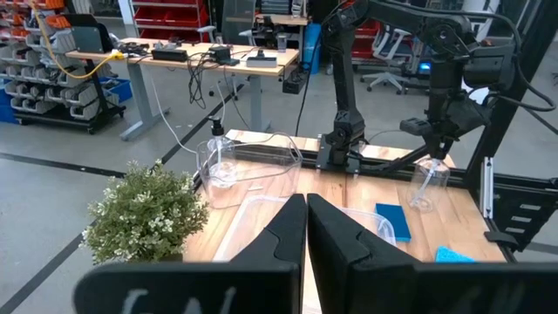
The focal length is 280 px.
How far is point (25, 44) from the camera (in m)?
2.384
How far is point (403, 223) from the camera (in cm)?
64.7
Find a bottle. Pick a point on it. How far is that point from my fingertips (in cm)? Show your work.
Where the fingertips would meet: at (307, 208), depth ≈ 11.0 cm
Bottle: at (220, 144), depth ≈ 68.9 cm
Ahead = object depth - fingertip depth = 68.9 - 11.0 = 57.9 cm
Right of the fingertips ≈ -15.9 cm
Down from the fingertips ≈ -5.6 cm
Straight-line distance = √(ahead² + right² + down²) = √(57.9² + (-15.9)² + (-5.6)²) = 60.3 cm
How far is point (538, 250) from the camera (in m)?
1.669
